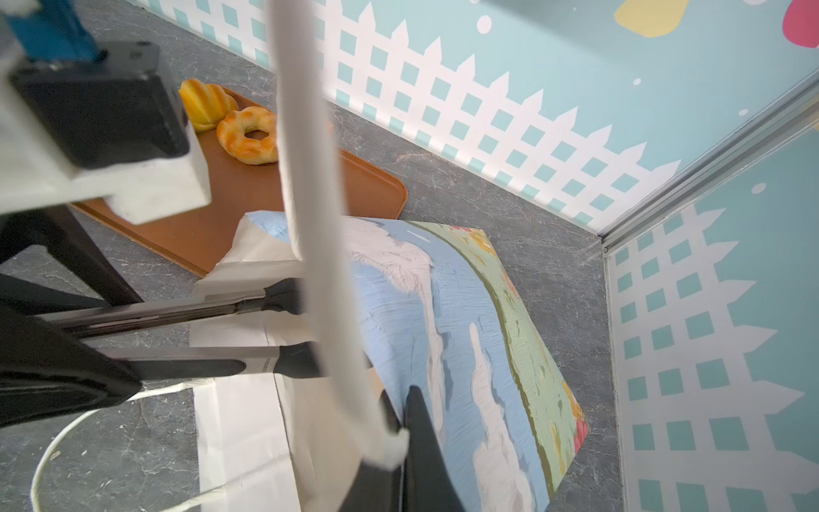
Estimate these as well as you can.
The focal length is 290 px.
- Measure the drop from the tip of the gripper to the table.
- ~0.24 metres
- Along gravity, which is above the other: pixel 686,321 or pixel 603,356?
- pixel 686,321
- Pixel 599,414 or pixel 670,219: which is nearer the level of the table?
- pixel 599,414
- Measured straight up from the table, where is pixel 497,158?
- ~0.02 metres
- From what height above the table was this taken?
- ~0.35 metres
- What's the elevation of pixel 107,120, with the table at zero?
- ~0.28 metres
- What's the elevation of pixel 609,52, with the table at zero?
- ~0.23 metres
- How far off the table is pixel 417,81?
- ~0.08 metres
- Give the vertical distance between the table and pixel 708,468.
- ~0.06 metres
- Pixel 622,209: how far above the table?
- ~0.04 metres
